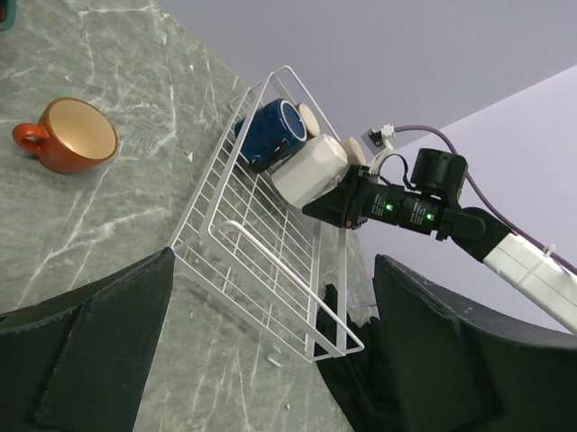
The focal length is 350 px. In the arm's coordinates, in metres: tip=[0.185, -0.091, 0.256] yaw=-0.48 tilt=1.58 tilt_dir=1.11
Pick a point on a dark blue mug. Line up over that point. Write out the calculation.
Dark blue mug: at (277, 130)
Spot straight below the gripper: (7, 364)
Error right in the picture ~ 0.144 m
Error up in the picture ~ 0.354 m
Picture right, in the arm's axes = (cos(yaw), sin(yaw)) = (cos(-0.48), sin(-0.48)) = (0.887, -0.462)
Picture up, in the arm's axes = (-sin(yaw), cos(yaw)) = (0.462, 0.887)
Move = error right * picture right + error up * picture up = 0.144 * (0.887, -0.462) + 0.354 * (0.462, 0.887) = (0.291, 0.247) m
New position = tip + move = (0.185, -0.091) + (0.291, 0.247) = (0.476, 0.156) m
Length of the move = sqrt(0.291**2 + 0.247**2) = 0.382 m
Lined up already (within 0.02 m)? 0.382 >= 0.02, so no
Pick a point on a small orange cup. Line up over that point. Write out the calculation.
Small orange cup: at (73, 139)
Spot straight below the gripper: (7, 364)
Error right in the picture ~ -0.055 m (measured in the arm's xy plane; from this camera angle, the point appears right of the landing spot)
Error up in the picture ~ 0.169 m
Picture right, in the arm's axes = (cos(yaw), sin(yaw)) = (cos(-0.48), sin(-0.48)) = (0.887, -0.462)
Picture up, in the arm's axes = (-sin(yaw), cos(yaw)) = (0.462, 0.887)
Move = error right * picture right + error up * picture up = -0.055 * (0.887, -0.462) + 0.169 * (0.462, 0.887) = (0.029, 0.175) m
New position = tip + move = (0.185, -0.091) + (0.029, 0.175) = (0.214, 0.084) m
Length of the move = sqrt(0.029**2 + 0.175**2) = 0.177 m
Lined up already (within 0.02 m)? 0.177 >= 0.02, so no
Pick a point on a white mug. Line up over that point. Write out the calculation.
White mug: at (315, 168)
Spot straight below the gripper: (7, 364)
Error right in the picture ~ 0.225 m
Error up in the picture ~ 0.337 m
Picture right, in the arm's axes = (cos(yaw), sin(yaw)) = (cos(-0.48), sin(-0.48)) = (0.887, -0.462)
Picture up, in the arm's axes = (-sin(yaw), cos(yaw)) = (0.462, 0.887)
Move = error right * picture right + error up * picture up = 0.225 * (0.887, -0.462) + 0.337 * (0.462, 0.887) = (0.355, 0.195) m
New position = tip + move = (0.185, -0.091) + (0.355, 0.195) = (0.540, 0.104) m
Length of the move = sqrt(0.355**2 + 0.195**2) = 0.405 m
Lined up already (within 0.02 m)? 0.405 >= 0.02, so no
